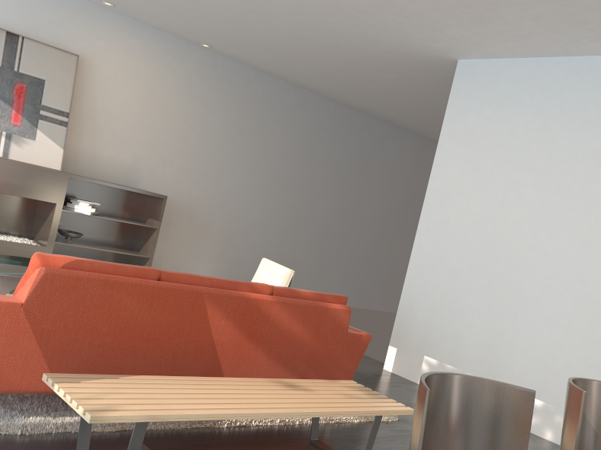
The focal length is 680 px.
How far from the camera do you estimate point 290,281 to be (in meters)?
5.75

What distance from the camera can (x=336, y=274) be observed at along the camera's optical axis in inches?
439

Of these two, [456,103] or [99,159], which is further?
[99,159]

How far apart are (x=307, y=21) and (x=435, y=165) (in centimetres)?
188

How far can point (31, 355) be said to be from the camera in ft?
9.88

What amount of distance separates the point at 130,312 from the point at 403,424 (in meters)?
2.46

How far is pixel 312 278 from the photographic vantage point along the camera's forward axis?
35.4 feet

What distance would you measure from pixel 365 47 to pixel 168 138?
298cm

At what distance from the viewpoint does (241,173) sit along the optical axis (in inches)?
375

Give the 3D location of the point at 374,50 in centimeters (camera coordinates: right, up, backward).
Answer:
(77, 182, -708)

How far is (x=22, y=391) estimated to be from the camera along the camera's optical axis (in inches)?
120

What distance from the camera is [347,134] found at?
10777mm

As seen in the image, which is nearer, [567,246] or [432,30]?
[567,246]

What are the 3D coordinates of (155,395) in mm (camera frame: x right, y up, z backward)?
(-643, -756, -2963)

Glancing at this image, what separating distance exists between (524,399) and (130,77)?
23.9 feet

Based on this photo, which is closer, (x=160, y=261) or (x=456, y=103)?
(x=456, y=103)

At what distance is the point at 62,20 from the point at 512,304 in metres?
5.66

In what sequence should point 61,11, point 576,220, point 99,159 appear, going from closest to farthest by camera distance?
point 576,220 → point 61,11 → point 99,159

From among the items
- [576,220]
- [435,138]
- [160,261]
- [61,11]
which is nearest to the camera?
[576,220]

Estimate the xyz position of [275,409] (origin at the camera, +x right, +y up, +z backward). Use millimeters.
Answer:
(-119, -878, -3210)

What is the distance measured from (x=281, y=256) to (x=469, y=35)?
5.15 meters

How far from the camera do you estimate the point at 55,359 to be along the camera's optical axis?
3.09 meters

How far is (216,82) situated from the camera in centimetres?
901
